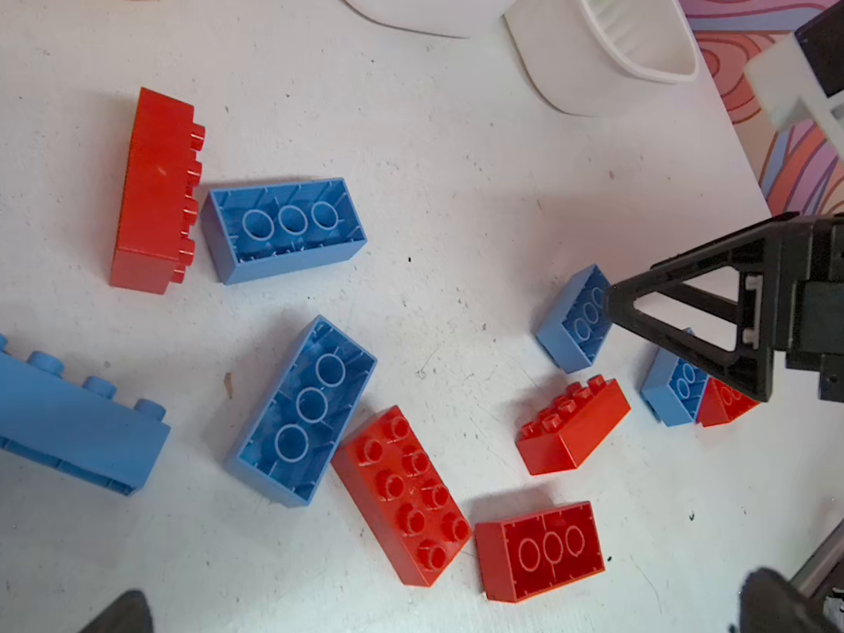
Moving forward 17 centimeters, would the gripper's fingertips stop short of the blue lego near (x=278, y=460)?

no

Should the robot shift its gripper right or left to make more space between the gripper and the blue lego near (x=278, y=460)?

right

